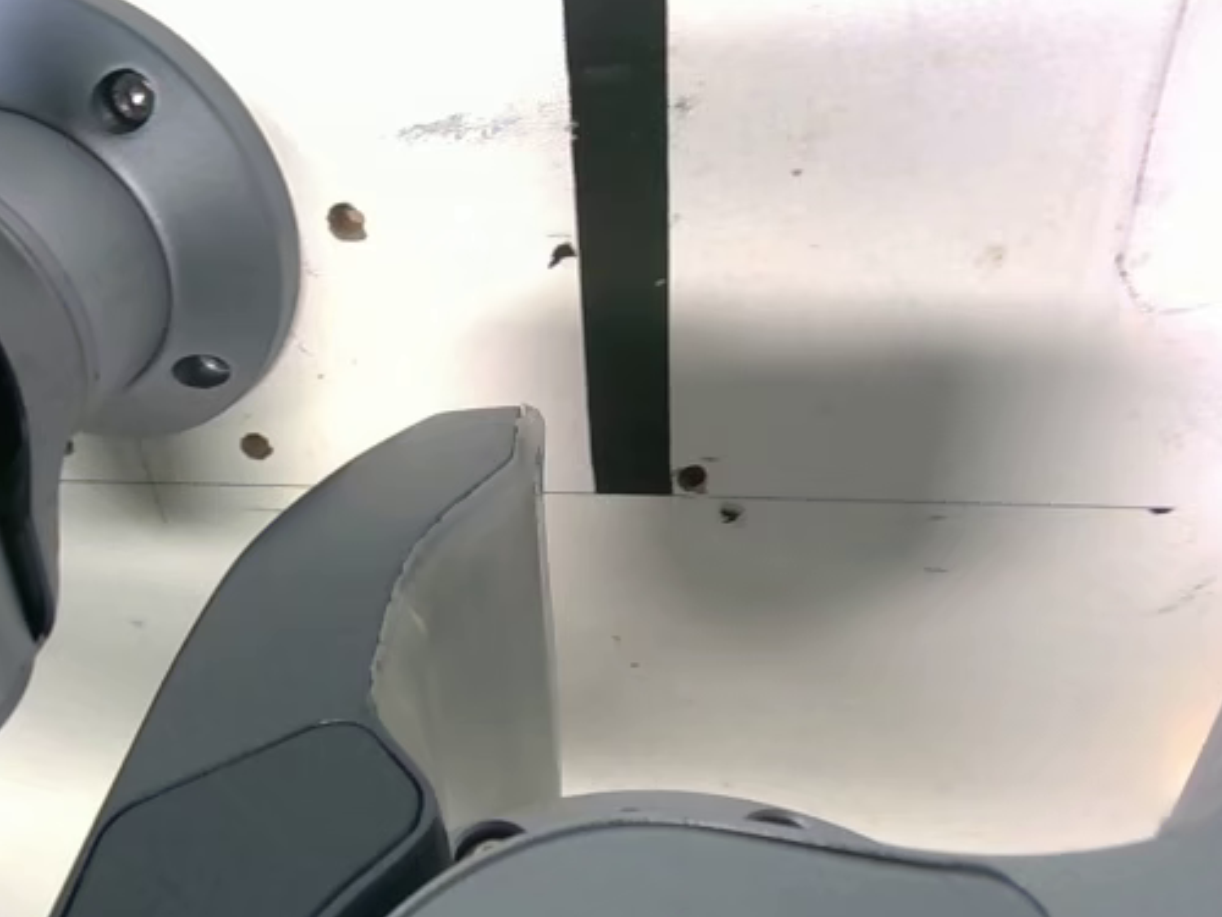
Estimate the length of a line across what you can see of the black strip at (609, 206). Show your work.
Physical span ≈ 1.9 cm
Edges: (578, 208), (668, 203)
Span in pixels = √((668 - 578)² + (208 - 203)²) = 90 px
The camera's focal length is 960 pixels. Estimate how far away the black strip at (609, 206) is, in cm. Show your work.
Depth = focal length · physical span / span in pixels = 960 · 1.9 / 90 = 20.3 cm
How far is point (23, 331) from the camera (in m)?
0.161
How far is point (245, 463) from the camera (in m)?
0.261
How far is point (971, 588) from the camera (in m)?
0.248
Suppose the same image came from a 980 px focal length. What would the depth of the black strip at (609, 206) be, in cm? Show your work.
Depth = focal length · physical span / span in pixels = 980 · 1.9 / 90 = 20.7 cm
